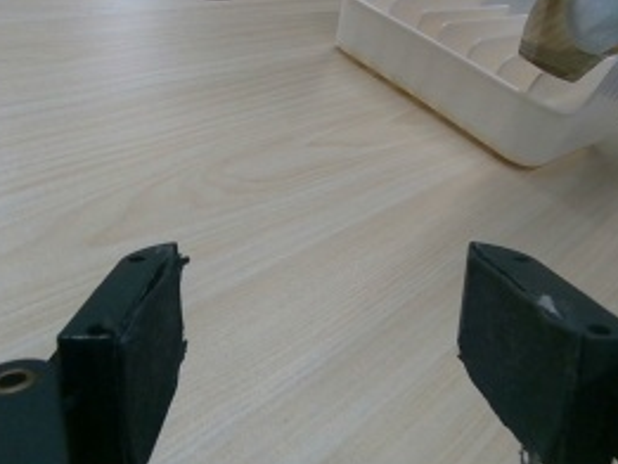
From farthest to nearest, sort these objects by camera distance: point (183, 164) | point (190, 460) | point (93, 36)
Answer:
point (93, 36), point (183, 164), point (190, 460)

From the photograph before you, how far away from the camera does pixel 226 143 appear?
314mm

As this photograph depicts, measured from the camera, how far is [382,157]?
0.35 meters

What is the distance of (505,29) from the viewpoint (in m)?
0.43

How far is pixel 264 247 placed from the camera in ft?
0.83

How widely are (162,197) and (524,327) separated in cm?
21.2

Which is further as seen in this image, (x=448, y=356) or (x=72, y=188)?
(x=72, y=188)

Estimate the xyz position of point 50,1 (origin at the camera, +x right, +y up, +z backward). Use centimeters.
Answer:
(-21.0, 18.7, -40.8)

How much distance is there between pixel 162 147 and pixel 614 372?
0.867ft

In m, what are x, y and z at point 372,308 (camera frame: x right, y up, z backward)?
(0.029, -0.036, -0.240)

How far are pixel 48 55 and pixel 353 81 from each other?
9.05 inches

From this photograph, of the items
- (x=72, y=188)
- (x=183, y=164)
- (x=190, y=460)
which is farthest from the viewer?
(x=183, y=164)

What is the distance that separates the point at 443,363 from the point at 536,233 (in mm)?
139

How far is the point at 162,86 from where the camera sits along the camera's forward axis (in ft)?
1.13

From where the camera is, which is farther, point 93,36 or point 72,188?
point 93,36

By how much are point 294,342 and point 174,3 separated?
37.7cm

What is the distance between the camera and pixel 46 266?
20.9 cm

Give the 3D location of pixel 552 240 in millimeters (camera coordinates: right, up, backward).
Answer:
(149, -5, -322)

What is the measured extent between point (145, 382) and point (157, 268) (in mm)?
19

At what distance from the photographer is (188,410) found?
179mm

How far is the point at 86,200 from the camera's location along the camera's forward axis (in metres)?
0.24

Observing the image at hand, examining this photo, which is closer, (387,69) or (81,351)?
(81,351)

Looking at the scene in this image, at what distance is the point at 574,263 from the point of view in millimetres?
308
